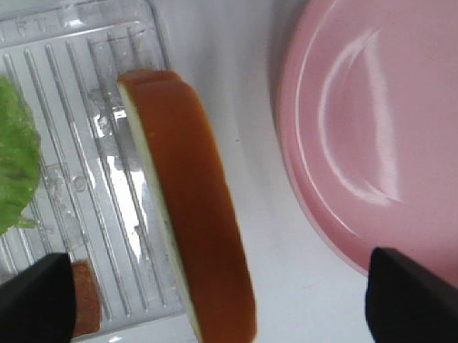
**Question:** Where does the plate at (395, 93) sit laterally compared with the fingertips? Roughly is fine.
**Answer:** Right by 4 in.

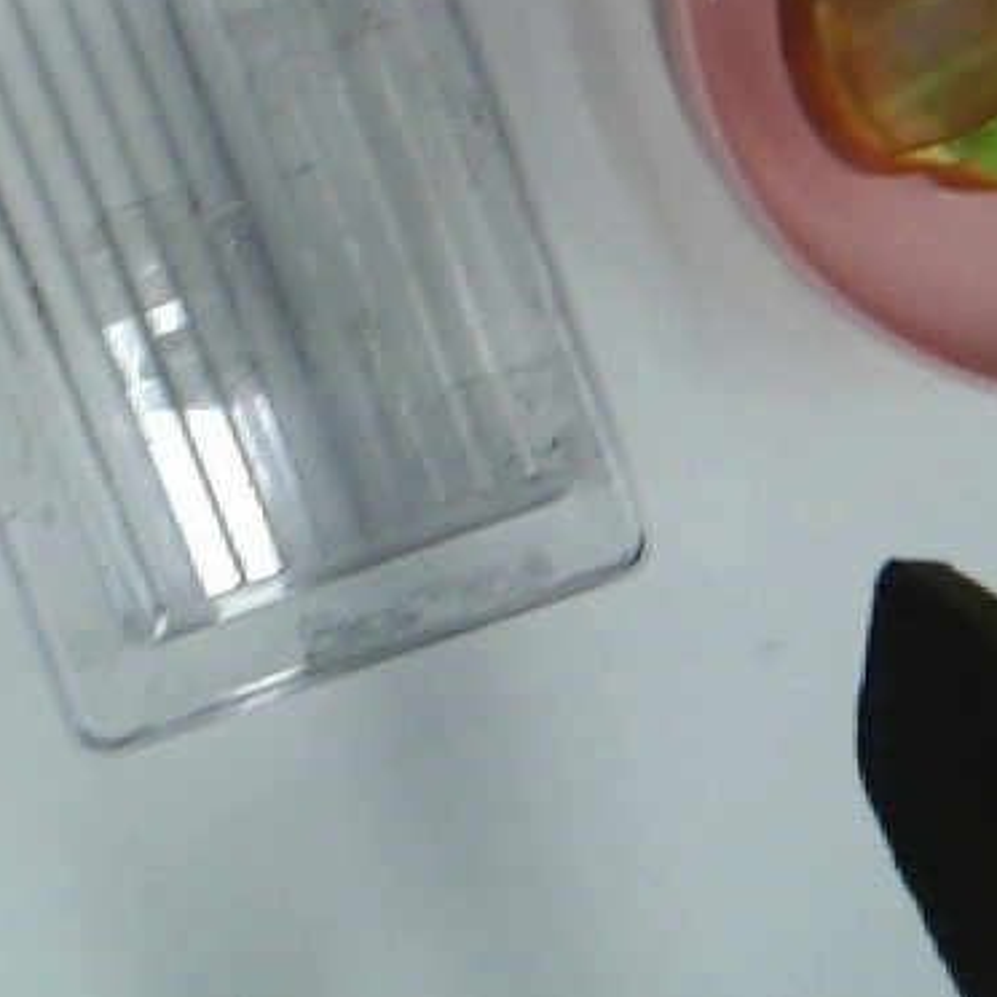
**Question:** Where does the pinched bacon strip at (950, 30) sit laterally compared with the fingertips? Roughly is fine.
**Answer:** Right by 5 in.

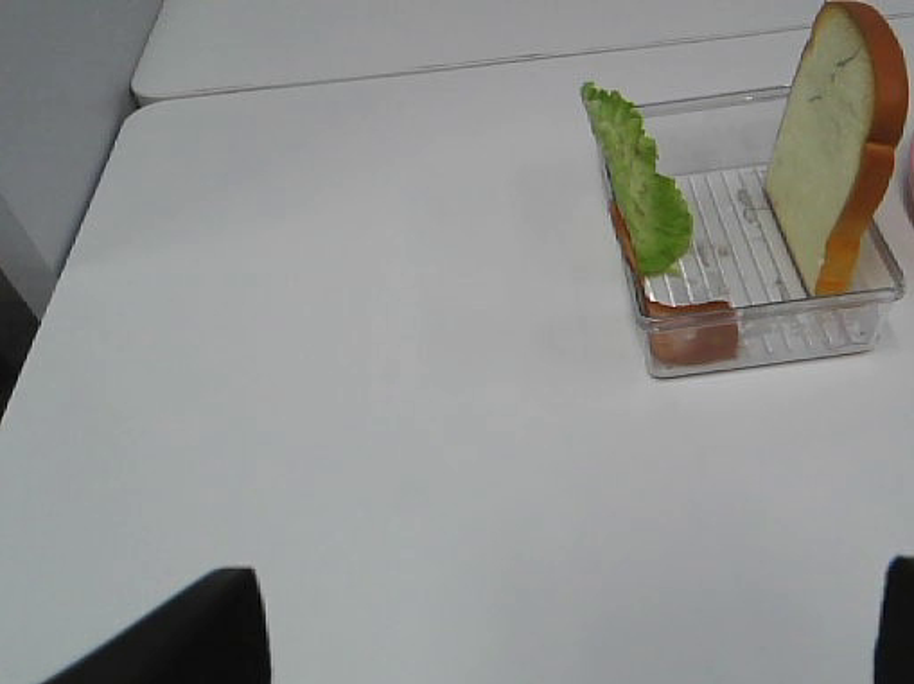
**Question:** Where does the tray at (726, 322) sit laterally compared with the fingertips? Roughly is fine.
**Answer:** Right by 3 in.

